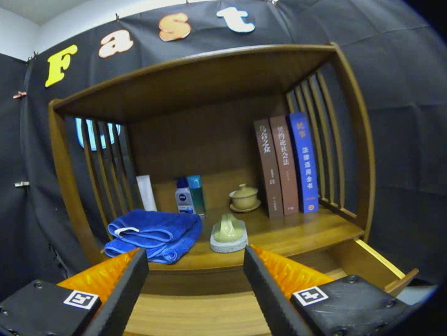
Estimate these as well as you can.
Input: Is the drawer located at (x=196, y=316) farther from the camera than pixel (x=126, y=47), or is it the other way around?
Output: Depth comparison of the drawer located at (x=196, y=316) and pixel (x=126, y=47): the farther is pixel (x=126, y=47).
Input: Is pixel (x=130, y=135) farther from the camera than pixel (x=232, y=219), or is it the other way around?
Output: Depth comparison of pixel (x=130, y=135) and pixel (x=232, y=219): the farther is pixel (x=130, y=135).
Input: Is pixel (x=157, y=214) farther from the camera than pixel (x=36, y=106), or is it the other way around?
Output: Depth comparison of pixel (x=157, y=214) and pixel (x=36, y=106): the farther is pixel (x=36, y=106).
Input: Is pixel (x=183, y=94) farther from the camera than pixel (x=156, y=138), or is it the other way around?
Output: Depth comparison of pixel (x=183, y=94) and pixel (x=156, y=138): the farther is pixel (x=156, y=138).
